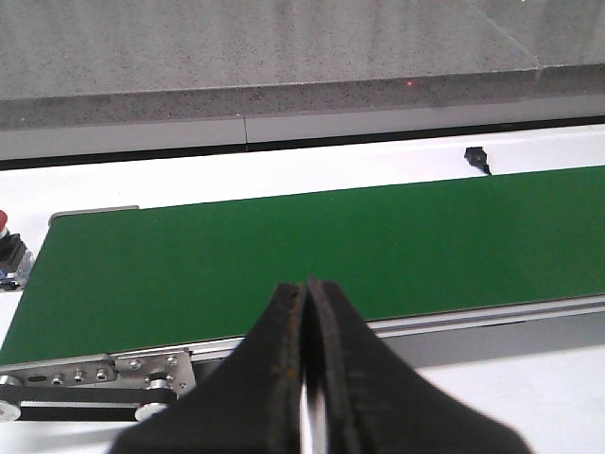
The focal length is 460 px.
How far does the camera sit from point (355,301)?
34.8 centimeters

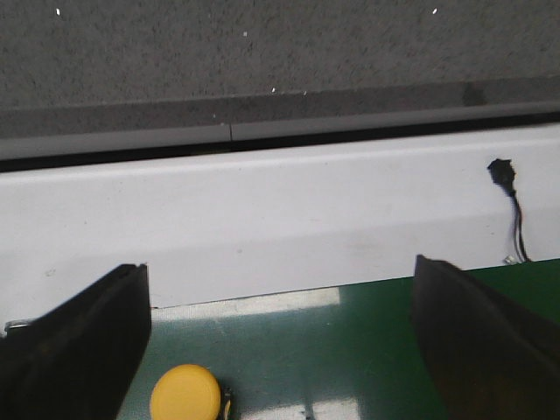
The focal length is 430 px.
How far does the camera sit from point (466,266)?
41.2 centimeters

